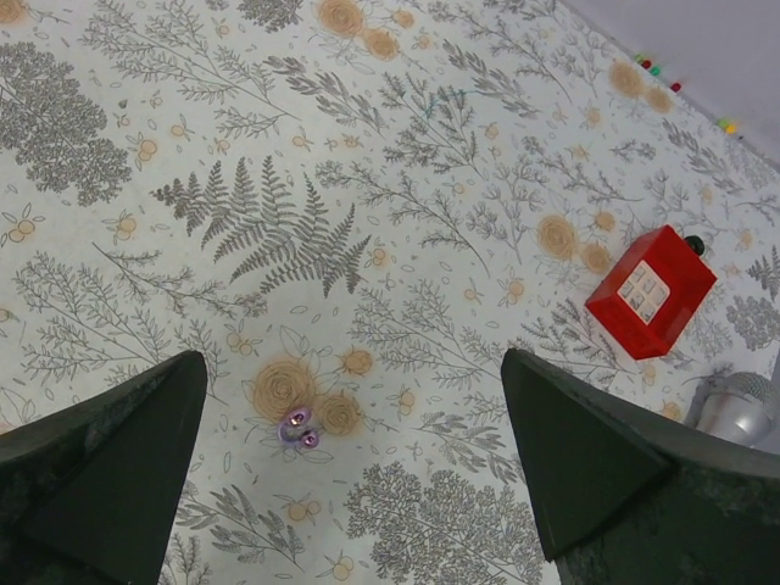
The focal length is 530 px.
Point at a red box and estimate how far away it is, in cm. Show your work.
Location: (642, 304)
Edges: (617, 264), (688, 322)
Size in the image = √((688 - 617)² + (322 - 264)²) = 92 px
True size ≈ 7.2 cm
Depth = focal length · true size / size in the image = 530 · 7.2 / 92 = 41.5 cm
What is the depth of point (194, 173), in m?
0.375
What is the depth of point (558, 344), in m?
0.424
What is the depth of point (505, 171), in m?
0.450
